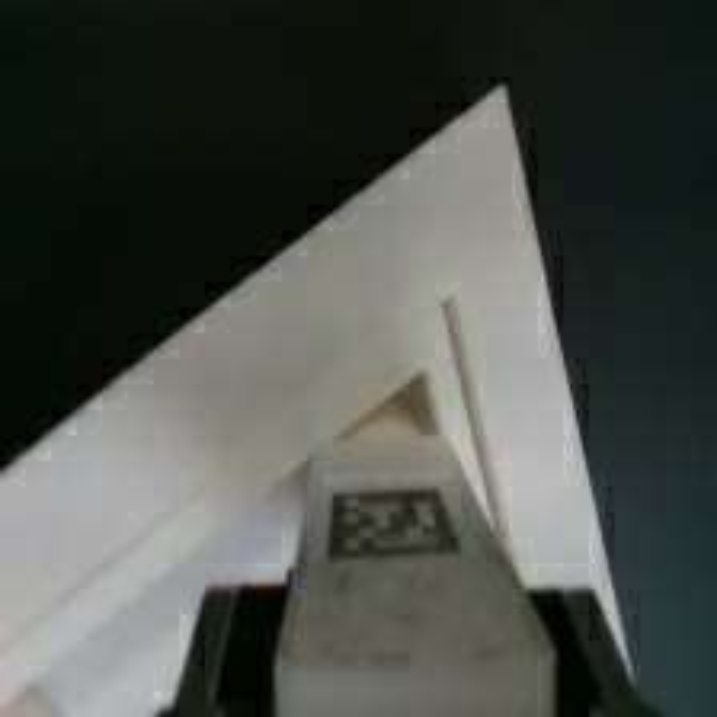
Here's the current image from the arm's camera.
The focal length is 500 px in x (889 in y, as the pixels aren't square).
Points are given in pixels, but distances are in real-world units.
**Question:** Estimate the distance that separates point (308,113) and point (616,507). Roughly is fine.
**Answer:** 0.11 metres

**Question:** Where along the depth axis is point (283,318), counting from the camera? Roughly is fine.
**Answer:** 0.12 metres

**Question:** Distance, point (523,142) to point (283,318)? Roughly is fine.
**Answer:** 0.07 metres

**Question:** Tell me if point (209,75) is beyond 0.08 metres from the camera.
**Answer:** yes

**Question:** I want to know how far point (484,401) is from the camera. Roughly is fine.
**Answer:** 0.12 metres

**Question:** If I'm looking through this camera, how far away is point (308,113)? Roughly is fine.
**Answer:** 0.14 metres

